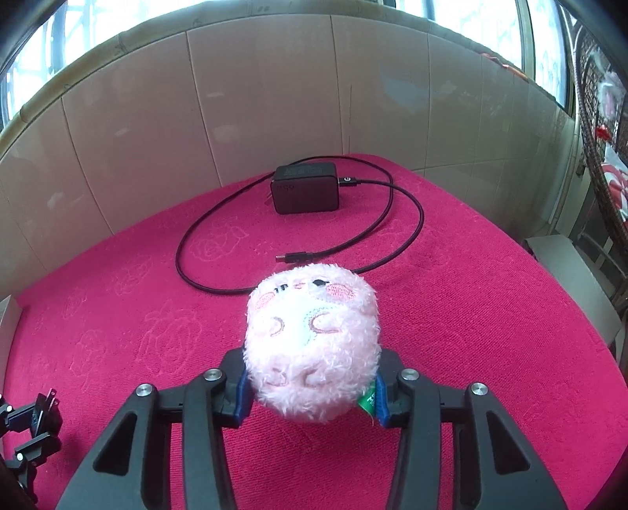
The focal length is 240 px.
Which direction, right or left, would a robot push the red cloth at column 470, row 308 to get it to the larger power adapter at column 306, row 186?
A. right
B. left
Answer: B
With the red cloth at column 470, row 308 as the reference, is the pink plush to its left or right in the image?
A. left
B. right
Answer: A
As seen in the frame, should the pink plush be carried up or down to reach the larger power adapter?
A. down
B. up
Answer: B
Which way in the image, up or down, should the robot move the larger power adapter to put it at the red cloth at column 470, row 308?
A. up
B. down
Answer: B
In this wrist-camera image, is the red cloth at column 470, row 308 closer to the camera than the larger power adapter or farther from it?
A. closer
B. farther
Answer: A
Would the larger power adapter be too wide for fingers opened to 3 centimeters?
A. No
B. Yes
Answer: B
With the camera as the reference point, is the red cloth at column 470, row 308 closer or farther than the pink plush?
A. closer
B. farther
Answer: B
